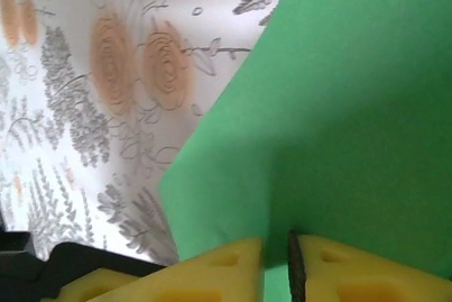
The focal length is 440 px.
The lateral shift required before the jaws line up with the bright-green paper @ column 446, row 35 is 2.6 centimetres right.
